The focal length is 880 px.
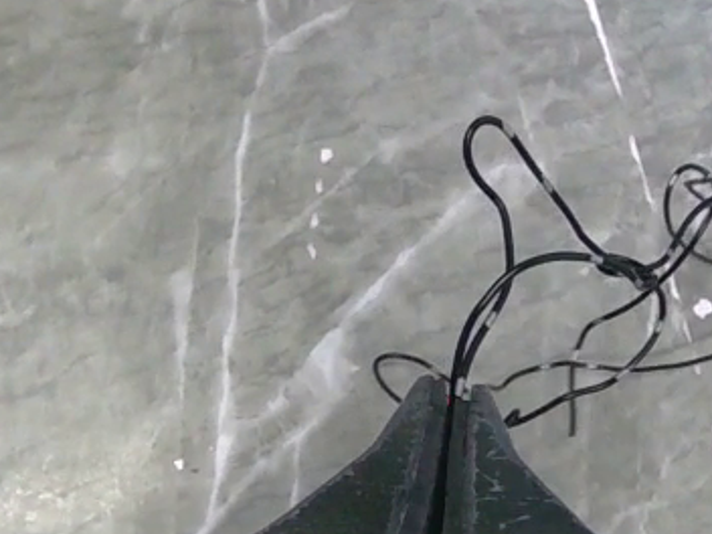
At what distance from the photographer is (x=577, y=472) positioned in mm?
248

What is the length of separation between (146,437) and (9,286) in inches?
2.05

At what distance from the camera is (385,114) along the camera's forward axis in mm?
267

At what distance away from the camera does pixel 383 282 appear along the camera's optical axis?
0.832ft

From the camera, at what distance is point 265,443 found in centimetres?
23.7

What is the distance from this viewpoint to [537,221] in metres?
0.27

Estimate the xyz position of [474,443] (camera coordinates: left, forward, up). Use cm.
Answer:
(-1.5, 10.9, -2.2)

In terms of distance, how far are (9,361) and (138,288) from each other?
0.117 ft

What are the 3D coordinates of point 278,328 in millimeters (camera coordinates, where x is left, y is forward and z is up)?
(20, 245, -17)

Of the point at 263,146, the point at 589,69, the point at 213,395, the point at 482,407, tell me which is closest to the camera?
the point at 482,407

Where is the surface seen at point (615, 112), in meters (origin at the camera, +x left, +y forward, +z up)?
(-0.086, 0.281, 0.051)

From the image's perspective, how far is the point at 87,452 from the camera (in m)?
0.23

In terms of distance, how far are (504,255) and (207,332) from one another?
3.50 inches

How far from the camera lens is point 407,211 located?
0.855 ft

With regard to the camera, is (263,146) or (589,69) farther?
(589,69)

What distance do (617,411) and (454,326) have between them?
0.186 ft

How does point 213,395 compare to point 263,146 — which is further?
point 263,146

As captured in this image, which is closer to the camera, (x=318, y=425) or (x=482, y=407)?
(x=482, y=407)

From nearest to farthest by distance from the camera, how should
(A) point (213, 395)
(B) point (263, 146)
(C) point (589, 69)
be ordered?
(A) point (213, 395)
(B) point (263, 146)
(C) point (589, 69)

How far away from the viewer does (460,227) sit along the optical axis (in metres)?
0.26

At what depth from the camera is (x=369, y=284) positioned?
0.829 feet

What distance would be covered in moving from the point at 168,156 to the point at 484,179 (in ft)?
0.30

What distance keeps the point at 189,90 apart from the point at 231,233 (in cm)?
4.4
